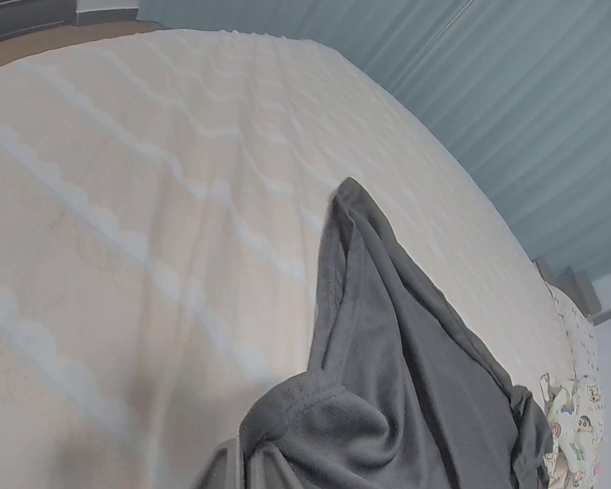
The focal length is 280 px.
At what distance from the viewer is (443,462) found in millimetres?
187

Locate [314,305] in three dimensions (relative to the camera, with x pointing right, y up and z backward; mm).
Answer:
(7, -44, -199)

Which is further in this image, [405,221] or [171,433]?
[405,221]

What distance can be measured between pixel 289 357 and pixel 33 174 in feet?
0.682

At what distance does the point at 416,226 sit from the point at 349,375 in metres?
0.286

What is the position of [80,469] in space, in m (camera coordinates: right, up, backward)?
(-0.091, -0.092, -0.065)

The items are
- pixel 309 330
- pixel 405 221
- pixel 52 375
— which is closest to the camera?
pixel 52 375

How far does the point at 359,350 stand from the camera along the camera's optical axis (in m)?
0.191

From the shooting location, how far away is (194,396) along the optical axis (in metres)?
0.114

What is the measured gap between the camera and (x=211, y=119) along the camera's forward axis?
0.857ft

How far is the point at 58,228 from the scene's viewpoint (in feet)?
0.393

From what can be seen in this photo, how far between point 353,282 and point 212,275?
0.389 feet

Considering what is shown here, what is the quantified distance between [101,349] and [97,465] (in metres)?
0.055

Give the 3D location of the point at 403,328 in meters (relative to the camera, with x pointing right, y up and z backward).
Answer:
(0.087, -0.069, -0.232)

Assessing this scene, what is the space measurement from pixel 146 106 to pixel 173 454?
0.922ft

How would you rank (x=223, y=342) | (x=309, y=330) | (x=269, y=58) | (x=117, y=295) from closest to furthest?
(x=117, y=295), (x=223, y=342), (x=309, y=330), (x=269, y=58)

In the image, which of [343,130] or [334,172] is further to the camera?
[343,130]

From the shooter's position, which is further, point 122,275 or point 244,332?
point 244,332

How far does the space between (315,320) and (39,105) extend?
28.6cm

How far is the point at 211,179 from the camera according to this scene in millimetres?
210

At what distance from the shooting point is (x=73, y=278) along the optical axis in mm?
111

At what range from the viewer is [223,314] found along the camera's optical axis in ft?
0.494

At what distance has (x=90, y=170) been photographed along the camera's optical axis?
0.154 m
